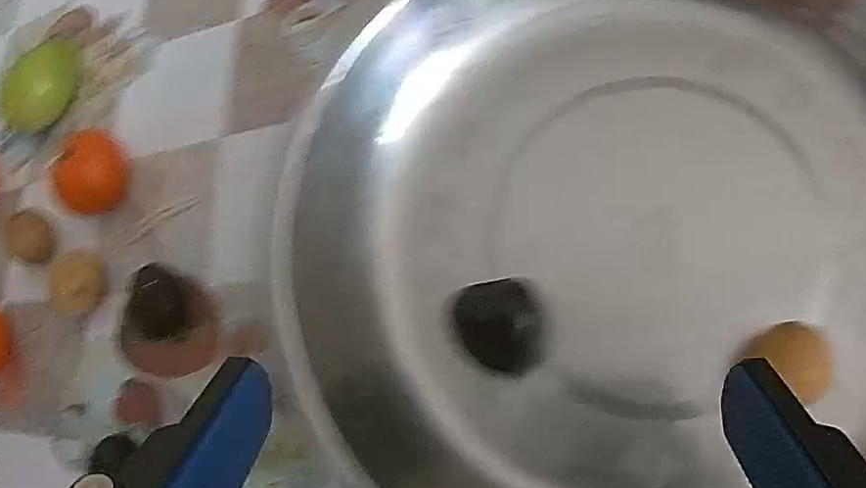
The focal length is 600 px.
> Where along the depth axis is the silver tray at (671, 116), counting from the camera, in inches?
7.9 inches
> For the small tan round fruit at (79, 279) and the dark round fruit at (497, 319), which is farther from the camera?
the small tan round fruit
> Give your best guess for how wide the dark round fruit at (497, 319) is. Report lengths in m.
0.024 meters
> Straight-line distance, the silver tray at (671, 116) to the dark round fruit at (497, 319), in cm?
9.4 centimeters
